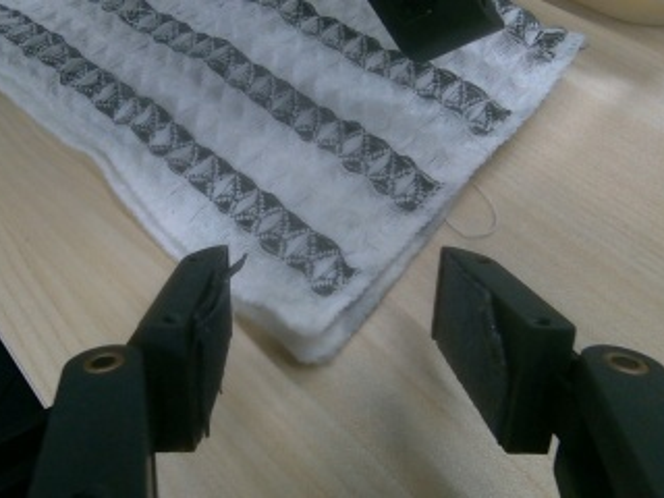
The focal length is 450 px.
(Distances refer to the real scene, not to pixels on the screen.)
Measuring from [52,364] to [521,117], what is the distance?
6.10 inches

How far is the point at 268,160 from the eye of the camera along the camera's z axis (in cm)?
14.4

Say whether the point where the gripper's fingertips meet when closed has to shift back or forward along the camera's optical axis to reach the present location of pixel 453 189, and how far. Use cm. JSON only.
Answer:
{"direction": "forward", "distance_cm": 2.5}

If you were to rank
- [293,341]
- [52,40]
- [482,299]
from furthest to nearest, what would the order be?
[52,40]
[293,341]
[482,299]

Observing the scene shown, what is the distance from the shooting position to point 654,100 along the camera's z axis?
16.2cm

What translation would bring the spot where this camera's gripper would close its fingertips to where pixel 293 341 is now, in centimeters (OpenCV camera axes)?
(-0.9, 1.8, 0.5)

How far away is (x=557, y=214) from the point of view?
140mm

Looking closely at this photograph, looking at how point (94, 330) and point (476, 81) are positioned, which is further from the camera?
point (476, 81)

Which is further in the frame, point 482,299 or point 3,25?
point 3,25

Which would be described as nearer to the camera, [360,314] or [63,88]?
[360,314]

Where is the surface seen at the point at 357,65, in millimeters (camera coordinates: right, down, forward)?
(9, -66, 163)

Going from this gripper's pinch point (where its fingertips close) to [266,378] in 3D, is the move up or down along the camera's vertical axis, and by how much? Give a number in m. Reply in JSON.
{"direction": "down", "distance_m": 0.027}

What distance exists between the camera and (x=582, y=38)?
0.151 meters

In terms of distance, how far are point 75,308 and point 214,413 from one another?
51 millimetres

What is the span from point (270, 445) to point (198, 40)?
0.146m

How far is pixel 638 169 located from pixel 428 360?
93 mm

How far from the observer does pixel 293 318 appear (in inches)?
4.71

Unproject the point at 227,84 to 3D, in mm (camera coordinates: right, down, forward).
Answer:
(-38, -59, 159)

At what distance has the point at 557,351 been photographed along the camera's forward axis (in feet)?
0.225

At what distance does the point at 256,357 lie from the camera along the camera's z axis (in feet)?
0.387

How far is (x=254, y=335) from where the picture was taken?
121 millimetres

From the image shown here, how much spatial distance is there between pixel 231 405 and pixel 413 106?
0.358ft

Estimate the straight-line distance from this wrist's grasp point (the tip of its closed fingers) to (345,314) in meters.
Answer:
0.015

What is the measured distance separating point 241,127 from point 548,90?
99 mm

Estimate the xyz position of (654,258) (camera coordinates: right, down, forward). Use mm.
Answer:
(90, 3, 135)

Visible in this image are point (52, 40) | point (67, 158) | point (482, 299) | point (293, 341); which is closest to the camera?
point (482, 299)

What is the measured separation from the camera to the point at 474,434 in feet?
0.367
